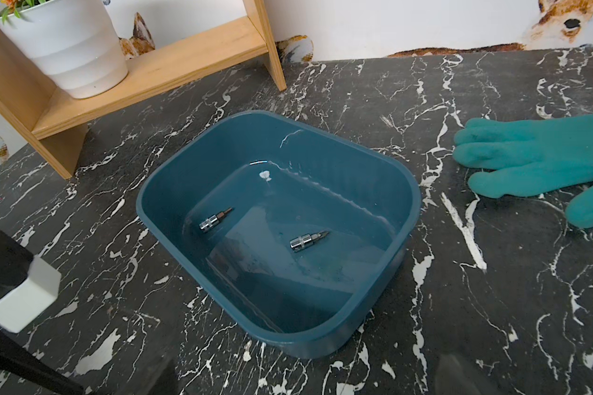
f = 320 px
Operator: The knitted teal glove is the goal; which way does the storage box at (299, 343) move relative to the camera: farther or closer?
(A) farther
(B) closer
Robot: A
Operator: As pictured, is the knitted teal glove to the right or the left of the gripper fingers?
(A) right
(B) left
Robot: A
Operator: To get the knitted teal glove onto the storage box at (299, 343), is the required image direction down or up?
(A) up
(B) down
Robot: B
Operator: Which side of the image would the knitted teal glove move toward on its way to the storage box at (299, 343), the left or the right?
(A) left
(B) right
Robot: A
